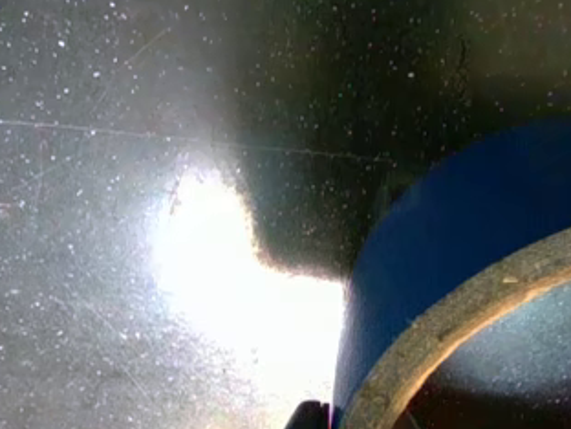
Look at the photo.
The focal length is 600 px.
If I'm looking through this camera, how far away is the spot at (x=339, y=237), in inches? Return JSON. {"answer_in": 4.8}
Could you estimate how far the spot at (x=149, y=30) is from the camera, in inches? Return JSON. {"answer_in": 4.5}
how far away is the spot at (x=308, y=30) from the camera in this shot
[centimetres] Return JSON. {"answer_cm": 10.9}
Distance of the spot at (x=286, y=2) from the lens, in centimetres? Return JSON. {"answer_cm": 10.8}
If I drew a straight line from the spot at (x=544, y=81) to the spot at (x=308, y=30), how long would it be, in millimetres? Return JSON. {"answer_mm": 44}
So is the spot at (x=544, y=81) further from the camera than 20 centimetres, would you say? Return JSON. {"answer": false}
